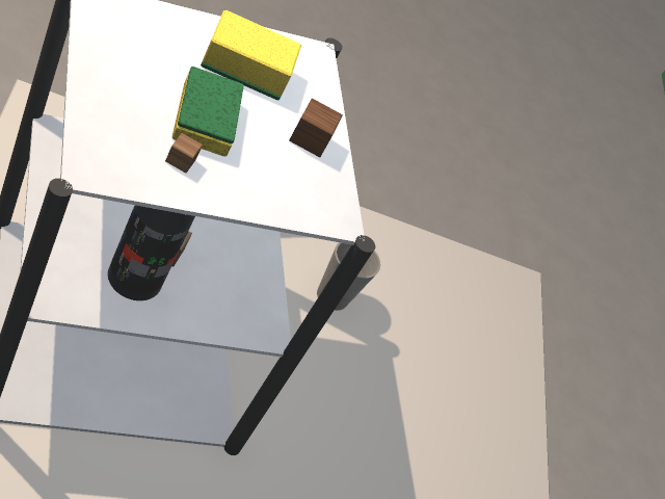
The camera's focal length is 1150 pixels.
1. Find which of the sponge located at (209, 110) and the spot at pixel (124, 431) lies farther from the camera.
The spot at pixel (124, 431).
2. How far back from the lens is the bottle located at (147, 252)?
Approx. 1193 mm.
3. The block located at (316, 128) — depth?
Approx. 1177 mm.
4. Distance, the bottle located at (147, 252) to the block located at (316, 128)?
Approx. 216 mm.
